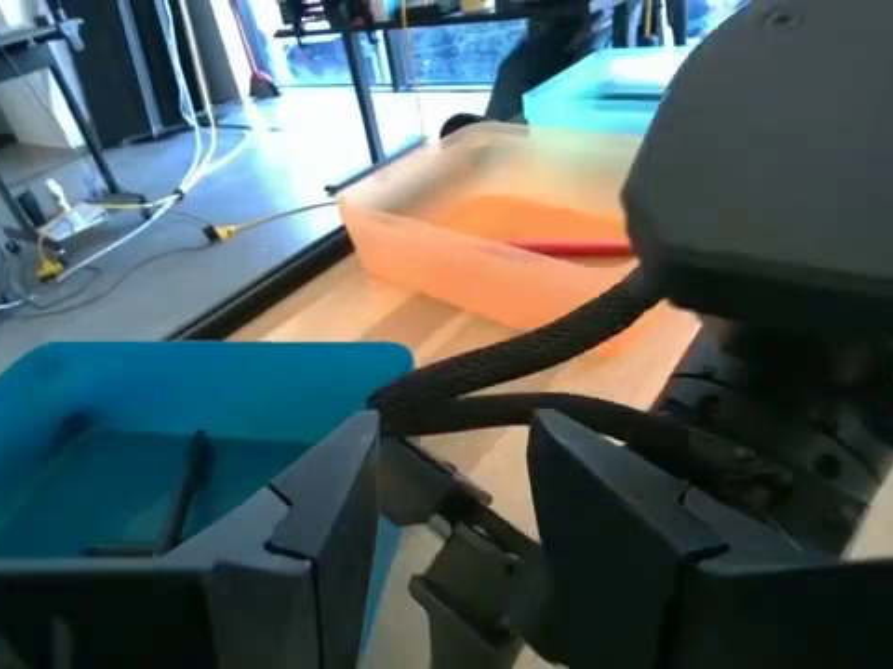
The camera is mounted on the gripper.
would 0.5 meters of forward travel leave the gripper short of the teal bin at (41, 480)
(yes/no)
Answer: No
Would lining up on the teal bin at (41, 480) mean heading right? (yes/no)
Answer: No
